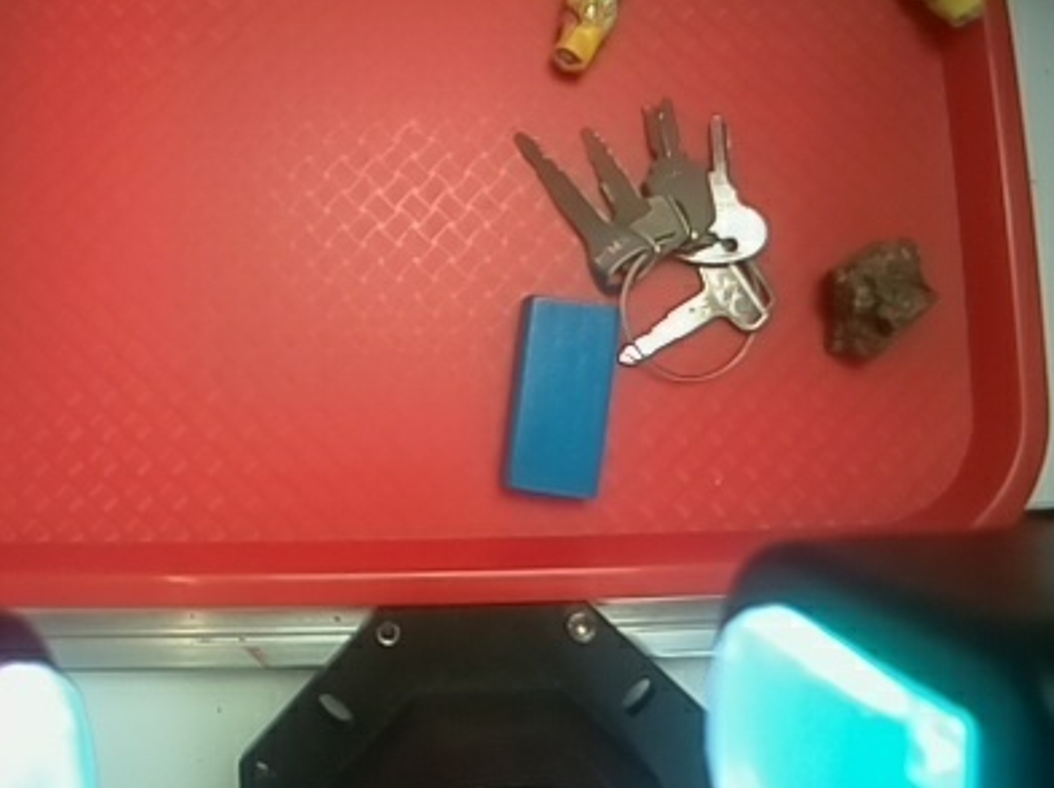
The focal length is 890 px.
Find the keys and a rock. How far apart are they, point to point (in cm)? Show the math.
Keys: at (663, 229), depth ≈ 29.6 cm
Rock: at (878, 298), depth ≈ 28.6 cm
Difference in the image plane ≈ 7.3 cm
Depth difference = 29.6 − 28.6 = 1.0 cm
Distance = √(difference in the image plane² + depth difference²) = √(7.3² + 1.0²) = 7.4 cm
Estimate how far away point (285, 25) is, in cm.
30.7
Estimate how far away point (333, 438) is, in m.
0.296
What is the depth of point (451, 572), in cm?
27.9
